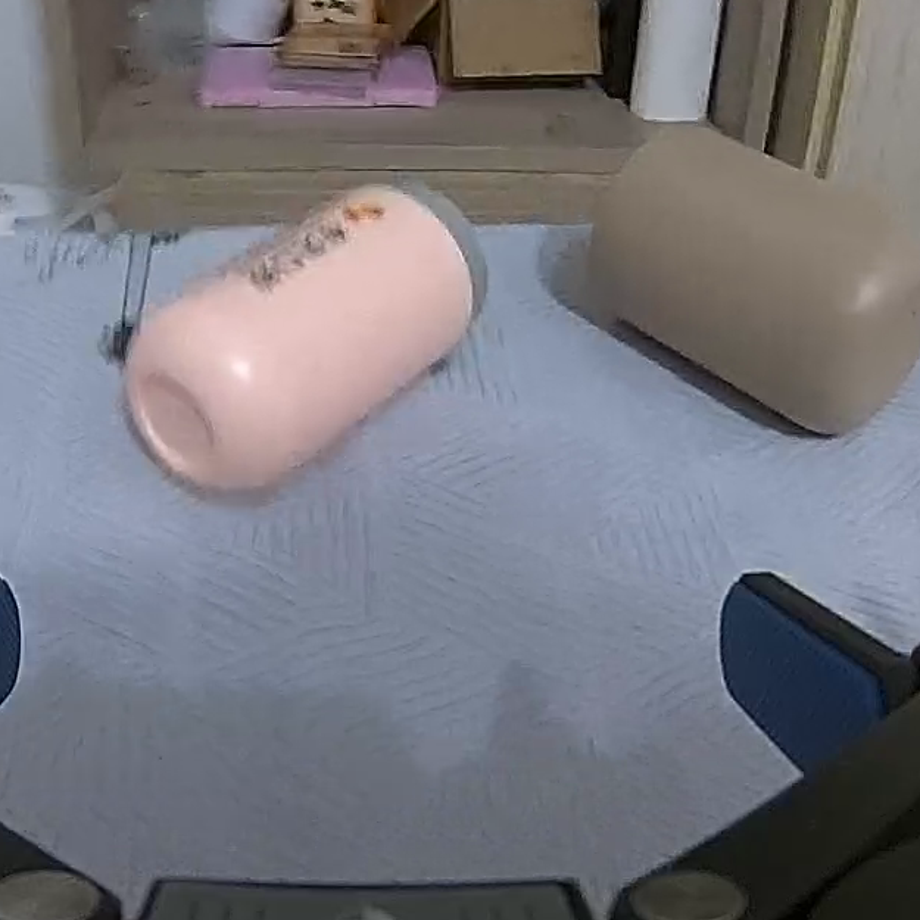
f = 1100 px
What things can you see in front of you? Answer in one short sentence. I can see a pink container, a taupe container, a wooden shelf holding a flat pink item and a brown cardboard-like object, a white cylinder, and my gripper's blue-padded fingers.
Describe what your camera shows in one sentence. An open gripper with blue pads faces a pink cylindrical container and a taupe one, both lying on their sides on a pale bluish-grey textured surface, with a wooden shelf behind them.
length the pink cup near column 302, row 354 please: 0.120 metres.
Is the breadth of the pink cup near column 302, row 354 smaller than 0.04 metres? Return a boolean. False
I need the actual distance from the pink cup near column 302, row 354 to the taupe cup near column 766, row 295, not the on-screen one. 0.145 metres.
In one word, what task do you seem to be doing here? Grasping
